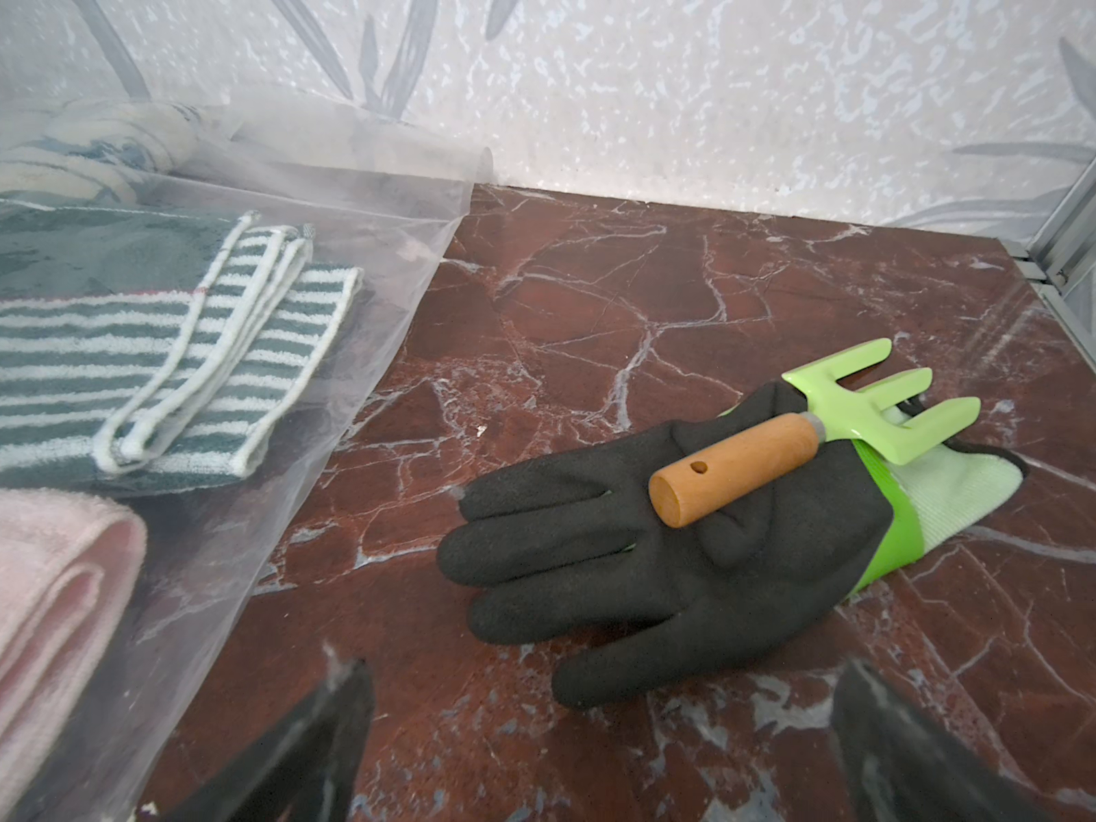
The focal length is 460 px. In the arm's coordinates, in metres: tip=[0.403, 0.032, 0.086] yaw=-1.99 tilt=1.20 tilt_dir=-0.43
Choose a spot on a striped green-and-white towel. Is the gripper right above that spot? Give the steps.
Striped green-and-white towel: pixel (147, 329)
Going straight down, the gripper lands at: (598, 748)
Error right in the image ~ -0.226 m
Error up in the image ~ 0.153 m
Image right, in the arm's axes = (cos(yaw), sin(yaw)) = (cos(-1.99), sin(-1.99)) = (-0.407, -0.913)
Image up, in the arm's axes = (-sin(yaw), cos(yaw)) = (0.913, -0.407)
Move = error right * image right + error up * image up = -0.226 * (-0.407, -0.913) + 0.153 * (0.913, -0.407) = (0.232, 0.144) m
New position = tip + move = (0.403, 0.032) + (0.232, 0.144) = (0.635, 0.176) m
Length of the move = sqrt(0.232**2 + 0.144**2) = 0.273 m
Lined up (within 0.02 m)? 0.273 >= 0.02, so no
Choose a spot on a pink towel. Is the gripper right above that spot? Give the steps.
Pink towel: pixel (61, 606)
Going straight down, the gripper lands at: (598, 748)
Error right in the image ~ -0.176 m
Error up in the image ~ 0.029 m
Image right, in the arm's axes = (cos(yaw), sin(yaw)) = (cos(-1.99), sin(-1.99)) = (-0.407, -0.913)
Image up, in the arm's axes = (-sin(yaw), cos(yaw)) = (0.913, -0.407)
Move = error right * image right + error up * image up = -0.176 * (-0.407, -0.913) + 0.029 * (0.913, -0.407) = (0.098, 0.149) m
New position = tip + move = (0.403, 0.032) + (0.098, 0.149) = (0.501, 0.181) m
Length of the move = sqrt(0.098**2 + 0.149**2) = 0.178 m
Lined up (within 0.02 m)? 0.178 >= 0.02, so no
